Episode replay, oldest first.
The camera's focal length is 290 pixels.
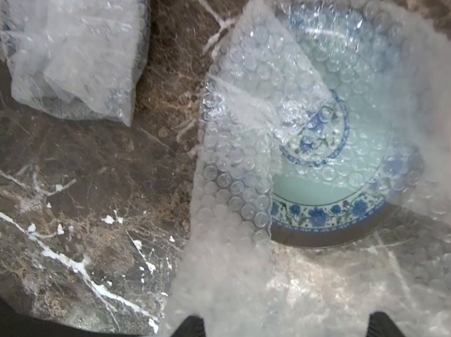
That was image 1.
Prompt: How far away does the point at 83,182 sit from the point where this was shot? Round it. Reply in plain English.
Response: The photo places the point at 83,182 at a depth of 30 cm.

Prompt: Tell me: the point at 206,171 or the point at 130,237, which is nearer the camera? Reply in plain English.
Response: Between the point at 130,237 and the point at 206,171, the nearer to the camera turns out to be the point at 206,171.

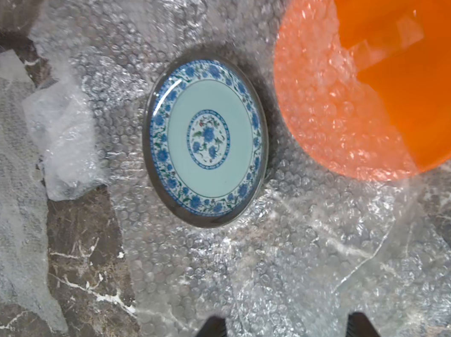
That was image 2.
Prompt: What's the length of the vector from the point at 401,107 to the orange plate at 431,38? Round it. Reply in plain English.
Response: The distance separating the point at 401,107 and the orange plate at 431,38 is roughly 4 cm.

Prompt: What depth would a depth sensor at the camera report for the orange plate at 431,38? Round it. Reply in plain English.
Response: Looking through the camera, the orange plate at 431,38 is about 16 cm away.

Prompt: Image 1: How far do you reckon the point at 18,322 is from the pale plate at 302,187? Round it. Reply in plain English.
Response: Going straight from the point at 18,322 to the pale plate at 302,187 covers 16 cm.

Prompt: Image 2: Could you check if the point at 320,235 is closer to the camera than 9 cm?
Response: No

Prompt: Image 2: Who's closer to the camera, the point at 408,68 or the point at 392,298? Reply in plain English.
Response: Comparing the point at 408,68 with the point at 392,298, the nearer to the camera is the point at 408,68.

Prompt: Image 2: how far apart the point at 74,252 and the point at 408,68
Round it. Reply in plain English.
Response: The actual distance between the point at 74,252 and the point at 408,68 is close to 49 cm.

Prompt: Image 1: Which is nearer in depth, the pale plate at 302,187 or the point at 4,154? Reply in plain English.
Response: Of the two, the pale plate at 302,187 and the point at 4,154, the one nearest the camera is the pale plate at 302,187.

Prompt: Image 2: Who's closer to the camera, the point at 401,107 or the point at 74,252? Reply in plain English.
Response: Between the point at 401,107 and the point at 74,252, the one closer to the camera is the point at 401,107.

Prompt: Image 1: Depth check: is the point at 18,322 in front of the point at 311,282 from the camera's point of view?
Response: Yes

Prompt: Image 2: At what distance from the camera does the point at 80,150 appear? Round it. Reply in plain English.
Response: The camera sees the point at 80,150 at a depth of 39 cm.

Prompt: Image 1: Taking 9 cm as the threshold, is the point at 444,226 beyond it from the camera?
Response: Yes

